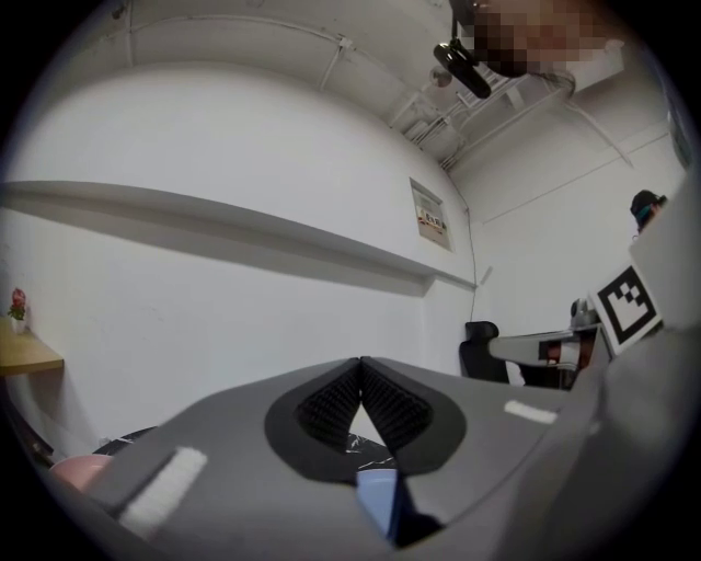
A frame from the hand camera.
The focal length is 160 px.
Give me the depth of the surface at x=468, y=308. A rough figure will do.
Around 1147 mm
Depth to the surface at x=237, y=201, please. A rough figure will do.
Around 473 mm
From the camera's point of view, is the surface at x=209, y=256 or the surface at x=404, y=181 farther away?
The surface at x=404, y=181
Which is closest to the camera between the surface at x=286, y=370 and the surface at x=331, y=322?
The surface at x=286, y=370
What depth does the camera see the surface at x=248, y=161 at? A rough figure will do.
Around 519 mm
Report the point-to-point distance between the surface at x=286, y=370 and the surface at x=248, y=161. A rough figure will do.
Around 852 mm
